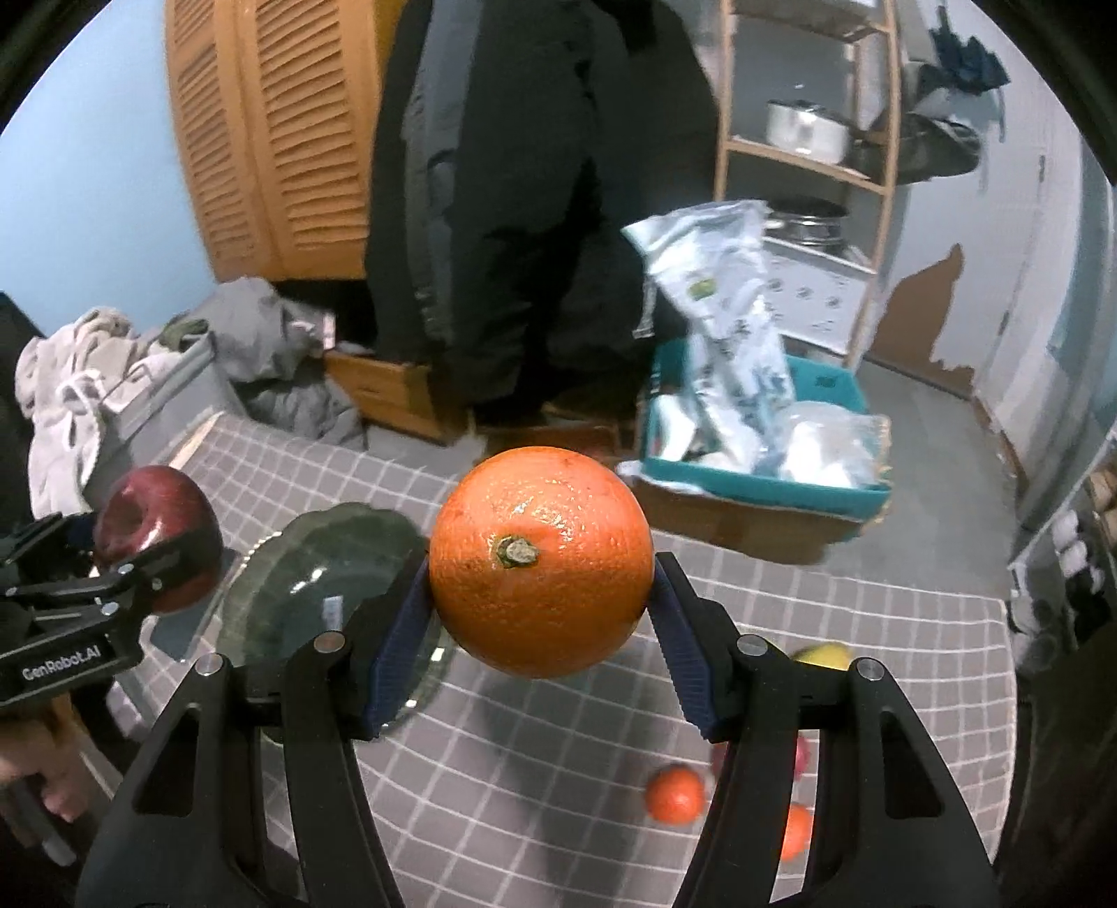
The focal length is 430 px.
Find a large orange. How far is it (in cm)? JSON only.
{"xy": [541, 543], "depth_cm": 9.2}
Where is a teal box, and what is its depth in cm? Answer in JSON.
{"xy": [816, 379], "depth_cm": 61.1}
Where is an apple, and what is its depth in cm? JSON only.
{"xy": [176, 512], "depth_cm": 12.9}
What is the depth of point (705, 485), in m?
0.495
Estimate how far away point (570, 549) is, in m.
0.091
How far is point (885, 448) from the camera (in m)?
0.394
